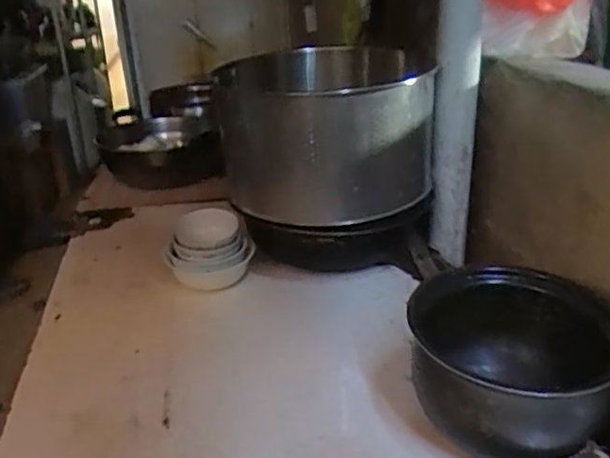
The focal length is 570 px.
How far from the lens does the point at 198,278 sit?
101.0cm

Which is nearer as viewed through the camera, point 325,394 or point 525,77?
point 325,394

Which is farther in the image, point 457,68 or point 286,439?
point 457,68

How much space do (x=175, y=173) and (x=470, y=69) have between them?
2.557 feet

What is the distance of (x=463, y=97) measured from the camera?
3.372ft

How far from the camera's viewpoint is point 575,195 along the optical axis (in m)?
0.88

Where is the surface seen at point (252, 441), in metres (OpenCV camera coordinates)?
(-0.065, 0.260, 0.703)

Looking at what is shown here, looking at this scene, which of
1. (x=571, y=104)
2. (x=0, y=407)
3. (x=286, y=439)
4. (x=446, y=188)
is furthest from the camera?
(x=0, y=407)

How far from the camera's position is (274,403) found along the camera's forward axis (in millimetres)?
761

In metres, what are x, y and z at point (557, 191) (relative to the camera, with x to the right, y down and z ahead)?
(0.414, -0.062, 0.932)

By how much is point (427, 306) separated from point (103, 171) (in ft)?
3.64

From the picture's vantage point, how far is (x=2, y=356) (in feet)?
6.80

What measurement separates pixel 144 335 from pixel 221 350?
0.463 feet

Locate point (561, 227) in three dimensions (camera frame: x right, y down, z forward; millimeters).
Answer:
(407, -3, 905)

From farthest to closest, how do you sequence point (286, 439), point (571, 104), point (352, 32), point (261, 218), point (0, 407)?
point (0, 407) → point (352, 32) → point (261, 218) → point (571, 104) → point (286, 439)

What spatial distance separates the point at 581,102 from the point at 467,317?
15.02 inches

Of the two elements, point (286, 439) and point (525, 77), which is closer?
point (286, 439)

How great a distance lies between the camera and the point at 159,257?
41.93 inches

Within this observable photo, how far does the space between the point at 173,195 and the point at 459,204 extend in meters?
0.74

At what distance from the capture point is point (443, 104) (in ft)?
3.38

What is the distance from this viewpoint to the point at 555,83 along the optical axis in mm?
866

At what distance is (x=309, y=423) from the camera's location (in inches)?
28.51

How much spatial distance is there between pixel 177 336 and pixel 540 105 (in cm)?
70.0
